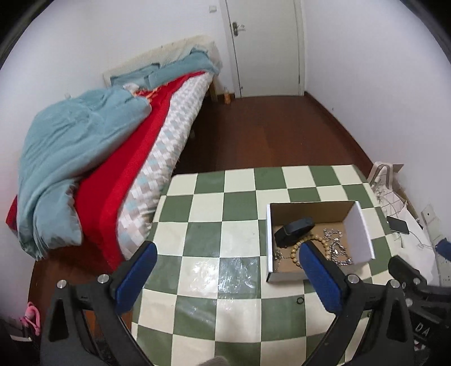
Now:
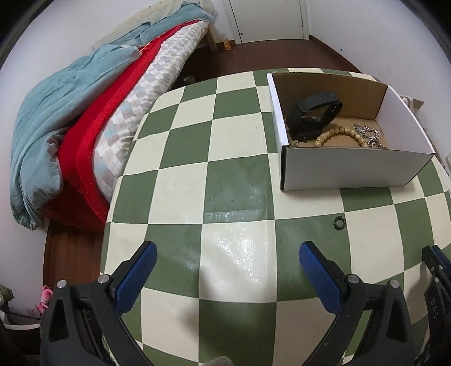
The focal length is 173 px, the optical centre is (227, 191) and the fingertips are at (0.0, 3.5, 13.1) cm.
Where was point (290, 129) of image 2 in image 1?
[276, 241]
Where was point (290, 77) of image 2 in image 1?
[281, 206]
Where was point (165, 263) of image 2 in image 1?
[191, 320]
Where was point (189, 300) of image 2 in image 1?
[208, 342]
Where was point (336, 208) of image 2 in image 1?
[299, 291]
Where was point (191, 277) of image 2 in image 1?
[210, 329]
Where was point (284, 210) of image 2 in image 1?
[267, 293]
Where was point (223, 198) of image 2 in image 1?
[231, 284]
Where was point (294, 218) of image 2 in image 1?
[273, 298]
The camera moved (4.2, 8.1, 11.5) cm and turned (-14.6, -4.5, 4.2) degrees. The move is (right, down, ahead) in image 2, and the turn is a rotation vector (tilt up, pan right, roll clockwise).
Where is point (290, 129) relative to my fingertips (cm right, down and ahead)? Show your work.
Match in image 1: (276, 241)
Lens distortion: too large to triangulate
Estimated depth ≈ 19.0 cm
Right of the camera ≈ 7.7 cm
Down from the camera ≈ -7.5 cm
Offset = (right, down, depth) - fingertips = (7.7, -7.5, 19.0) - (0.0, 3.5, 13.1) = (7.7, -11.0, 5.9) cm
Between the fingers? no
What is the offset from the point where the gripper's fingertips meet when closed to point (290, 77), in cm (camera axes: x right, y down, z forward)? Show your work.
Match in image 1: (281, 206)
Lens distortion: too large to triangulate
Estimated depth ≈ 16.5 cm
Right of the camera ≈ 7.6 cm
Down from the camera ≈ -13.7 cm
Offset = (right, down, depth) - fingertips = (7.6, -13.7, 16.5) - (0.0, 3.5, 13.1) = (7.6, -17.2, 3.4) cm
Between the fingers? no
